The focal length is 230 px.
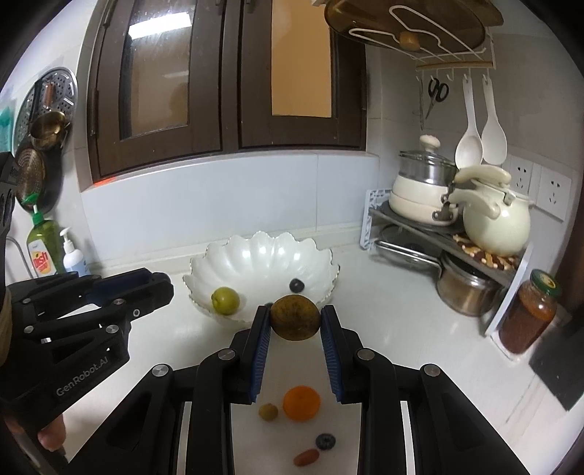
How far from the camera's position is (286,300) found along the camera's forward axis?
0.384 feet

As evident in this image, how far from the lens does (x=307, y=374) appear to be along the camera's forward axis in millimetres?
281

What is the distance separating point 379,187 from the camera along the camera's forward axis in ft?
1.938

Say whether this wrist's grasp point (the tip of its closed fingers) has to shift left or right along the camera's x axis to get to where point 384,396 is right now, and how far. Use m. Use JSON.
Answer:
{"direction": "right", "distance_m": 0.026}

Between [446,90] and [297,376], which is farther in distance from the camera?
[446,90]

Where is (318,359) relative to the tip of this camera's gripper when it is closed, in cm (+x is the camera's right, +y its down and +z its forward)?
(3.4, 12.3, 17.4)

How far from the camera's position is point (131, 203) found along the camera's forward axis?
40.1cm

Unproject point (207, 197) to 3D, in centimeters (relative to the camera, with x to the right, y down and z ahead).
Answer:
(-19.4, -11.8, 46.0)

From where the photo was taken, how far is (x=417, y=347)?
0.306m

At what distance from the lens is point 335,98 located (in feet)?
1.658

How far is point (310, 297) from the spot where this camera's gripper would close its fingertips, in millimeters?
271

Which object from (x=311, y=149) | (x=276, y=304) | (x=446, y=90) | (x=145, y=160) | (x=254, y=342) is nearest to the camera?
(x=254, y=342)

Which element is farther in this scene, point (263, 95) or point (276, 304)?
point (263, 95)

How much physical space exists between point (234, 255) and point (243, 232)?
0.211 ft

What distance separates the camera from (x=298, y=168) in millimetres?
497

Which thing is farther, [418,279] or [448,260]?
[418,279]

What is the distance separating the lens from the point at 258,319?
4.22 inches

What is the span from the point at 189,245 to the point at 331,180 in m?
0.379

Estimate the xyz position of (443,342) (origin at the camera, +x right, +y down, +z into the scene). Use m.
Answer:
(0.257, 0.158, 0.305)

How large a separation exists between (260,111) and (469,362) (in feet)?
2.205

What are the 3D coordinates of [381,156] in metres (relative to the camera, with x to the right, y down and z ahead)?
(0.238, -0.260, 0.548)

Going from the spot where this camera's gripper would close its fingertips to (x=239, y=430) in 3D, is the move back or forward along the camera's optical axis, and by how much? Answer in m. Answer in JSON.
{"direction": "forward", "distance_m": 0.071}

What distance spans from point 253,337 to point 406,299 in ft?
1.341

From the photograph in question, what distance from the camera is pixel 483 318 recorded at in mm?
334

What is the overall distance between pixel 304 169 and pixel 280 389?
449mm

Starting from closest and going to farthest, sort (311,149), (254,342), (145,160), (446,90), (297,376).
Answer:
(254,342) → (297,376) → (446,90) → (145,160) → (311,149)

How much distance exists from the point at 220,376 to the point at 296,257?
1.418ft
